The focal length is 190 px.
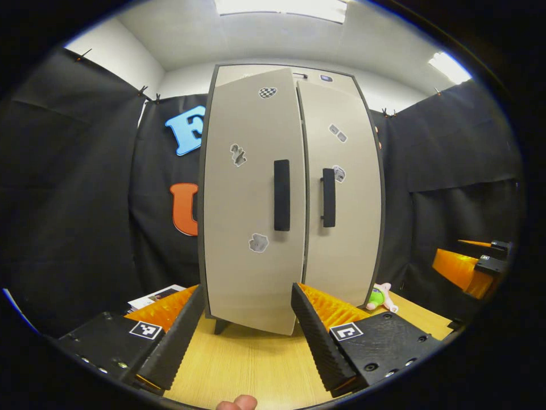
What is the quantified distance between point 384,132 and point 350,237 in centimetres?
104.1

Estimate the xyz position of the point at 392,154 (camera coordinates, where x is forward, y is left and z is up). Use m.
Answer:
(0.971, -0.796, 0.376)

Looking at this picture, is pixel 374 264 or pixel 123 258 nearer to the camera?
pixel 374 264

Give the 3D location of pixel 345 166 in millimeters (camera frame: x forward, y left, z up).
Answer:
(387, -168, 99)

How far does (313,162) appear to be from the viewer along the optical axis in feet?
1.168

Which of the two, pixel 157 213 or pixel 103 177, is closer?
pixel 103 177

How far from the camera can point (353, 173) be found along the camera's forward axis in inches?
15.59

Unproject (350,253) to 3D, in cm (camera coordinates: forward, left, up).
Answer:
(39.5, -18.7, -12.9)

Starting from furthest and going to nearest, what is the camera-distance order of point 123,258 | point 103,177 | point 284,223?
point 123,258, point 103,177, point 284,223

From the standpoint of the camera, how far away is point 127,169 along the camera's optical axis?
727 millimetres

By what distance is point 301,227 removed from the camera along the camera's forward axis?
333mm

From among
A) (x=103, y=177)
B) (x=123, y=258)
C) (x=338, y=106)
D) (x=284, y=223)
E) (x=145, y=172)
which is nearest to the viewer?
(x=284, y=223)

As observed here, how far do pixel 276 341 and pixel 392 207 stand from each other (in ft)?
3.305

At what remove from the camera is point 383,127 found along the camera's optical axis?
974 millimetres

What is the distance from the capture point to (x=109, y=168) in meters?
0.610

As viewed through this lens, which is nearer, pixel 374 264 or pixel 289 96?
pixel 289 96

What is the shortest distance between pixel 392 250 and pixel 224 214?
107.0 cm

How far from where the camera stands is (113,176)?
641 millimetres

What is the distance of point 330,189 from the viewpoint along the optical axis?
1.167 feet

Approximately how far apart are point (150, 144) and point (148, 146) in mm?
18

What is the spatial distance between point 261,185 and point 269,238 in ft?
0.384

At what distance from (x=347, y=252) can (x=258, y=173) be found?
28.7cm

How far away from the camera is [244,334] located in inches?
17.98
